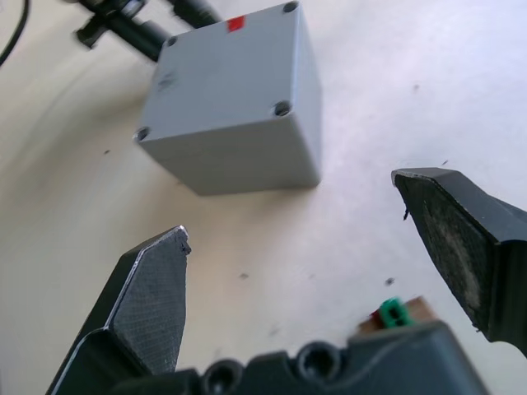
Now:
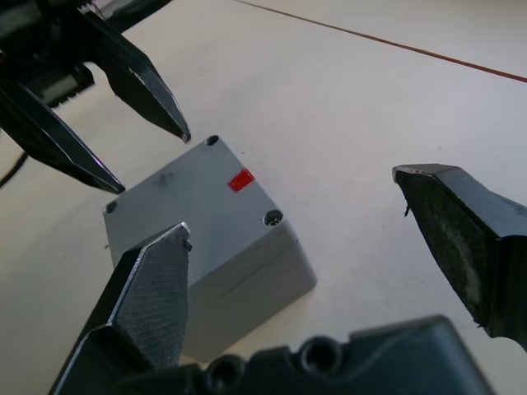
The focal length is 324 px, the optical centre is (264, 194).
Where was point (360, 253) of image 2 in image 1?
[376, 137]
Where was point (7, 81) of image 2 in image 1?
out of view
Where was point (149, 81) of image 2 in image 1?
out of view
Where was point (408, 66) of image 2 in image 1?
out of view
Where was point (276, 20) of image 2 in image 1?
out of view
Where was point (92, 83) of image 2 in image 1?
out of view
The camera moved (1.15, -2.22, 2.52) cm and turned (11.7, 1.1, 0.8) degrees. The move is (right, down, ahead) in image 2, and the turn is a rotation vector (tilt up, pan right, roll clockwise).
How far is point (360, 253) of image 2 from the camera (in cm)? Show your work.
Same point in image 1: (376, 137)
Lens distortion: small
Corrected for the turn = (376, 137) rotated by (-11.7, -1.1, -0.8) degrees = (367, 202)
Disparity in y = 202 − 253 = -51 px
Pixels from centre = 202 − 194 = 8 px
Depth = (focal length × move down − pixels from centre × move ahead) ÷ disparity = (324 × (-2.22) − 8 × 2.52) ÷ (-51) = (-719.28 − 20.16) ÷ (-51) = -739.44 ÷ (-51) = 14.5 cm
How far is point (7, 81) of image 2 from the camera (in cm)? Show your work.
Same point in image 1: out of view, so can't triangulate
Estimated depth ≈ 12.7 cm
